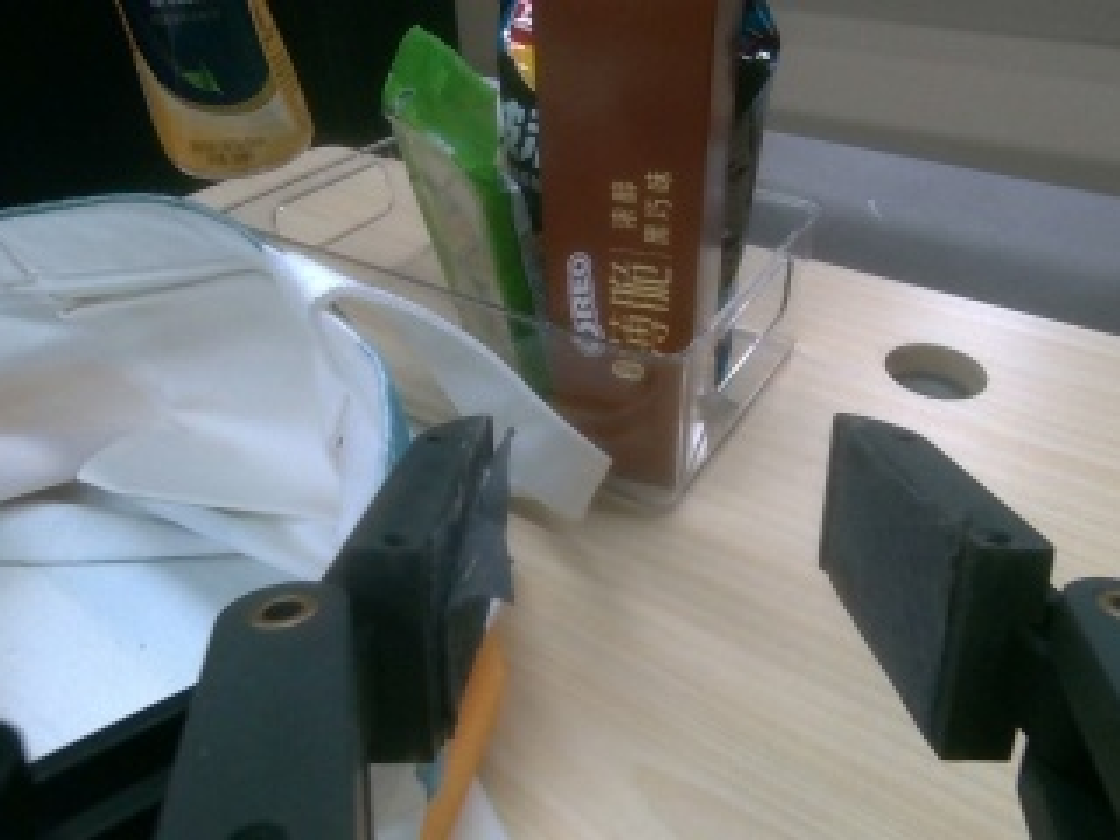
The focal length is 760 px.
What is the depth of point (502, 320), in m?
0.293
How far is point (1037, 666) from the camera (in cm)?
7.0
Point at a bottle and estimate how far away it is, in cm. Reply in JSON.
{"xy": [211, 68], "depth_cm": 27.9}
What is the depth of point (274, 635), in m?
0.063
